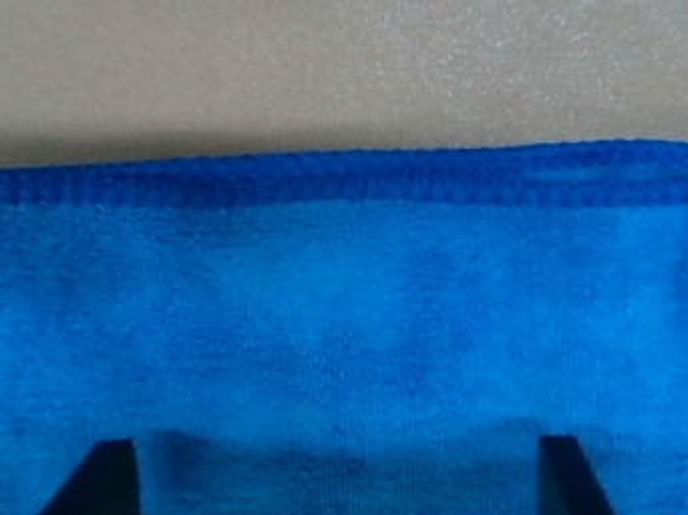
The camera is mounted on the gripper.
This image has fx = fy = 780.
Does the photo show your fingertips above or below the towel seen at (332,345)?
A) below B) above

A)

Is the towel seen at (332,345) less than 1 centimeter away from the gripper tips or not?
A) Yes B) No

B)

